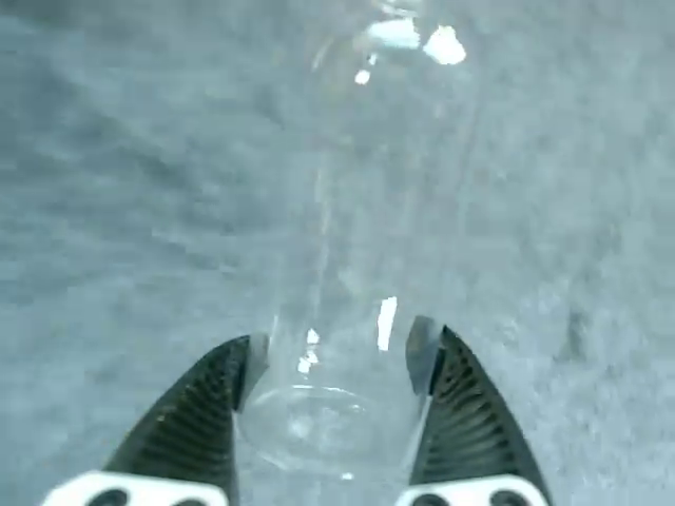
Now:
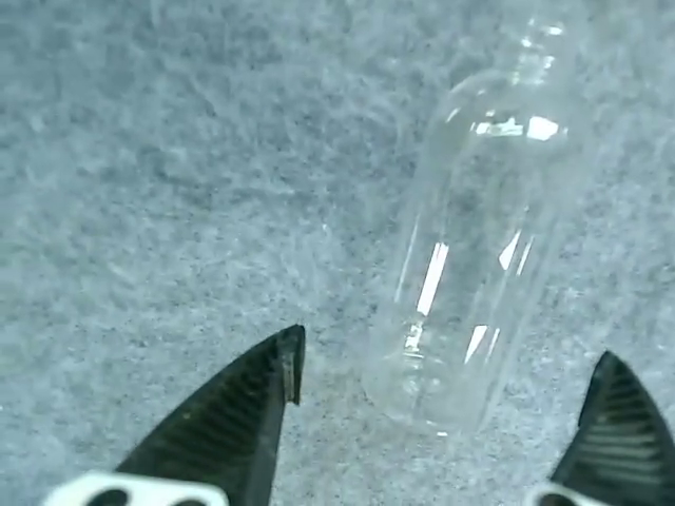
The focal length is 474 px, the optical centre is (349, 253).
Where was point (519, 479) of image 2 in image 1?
hidden
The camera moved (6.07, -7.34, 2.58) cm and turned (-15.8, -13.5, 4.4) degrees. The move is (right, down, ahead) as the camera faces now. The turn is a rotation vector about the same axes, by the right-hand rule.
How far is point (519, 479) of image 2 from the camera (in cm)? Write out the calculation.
Match in image 1: hidden, so can't triangulate
Depth: about 18.3 cm
